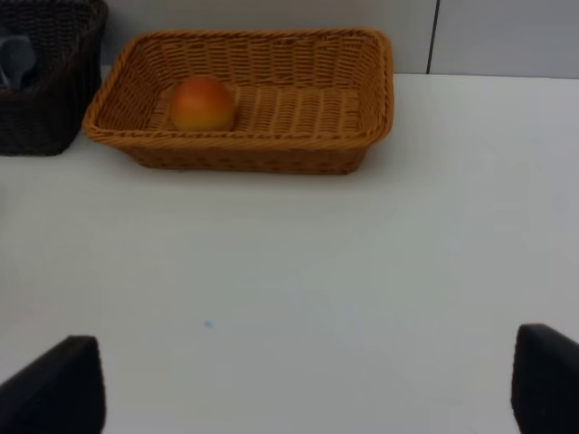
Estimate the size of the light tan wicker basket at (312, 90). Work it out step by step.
Actual size: about 30.0 cm
Edges: (93, 100), (393, 100)
Size in the image = 393 - 93 = 300 px
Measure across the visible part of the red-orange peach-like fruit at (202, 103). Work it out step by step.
Actual size: about 6.5 cm
Edges: (172, 103), (233, 103)
Size in the image = 233 - 172 = 61 px
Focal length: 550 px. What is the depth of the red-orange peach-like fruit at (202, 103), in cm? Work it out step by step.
Depth = focal length * actual size / size in the image = 550 * 6.5 / 61 = 58.6 cm
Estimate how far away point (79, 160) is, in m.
0.597
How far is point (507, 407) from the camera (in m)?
0.391
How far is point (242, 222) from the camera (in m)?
0.525
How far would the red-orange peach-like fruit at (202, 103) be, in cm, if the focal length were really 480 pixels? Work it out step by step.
Depth = focal length * actual size / size in the image = 480 * 6.5 / 61 = 51.1 cm
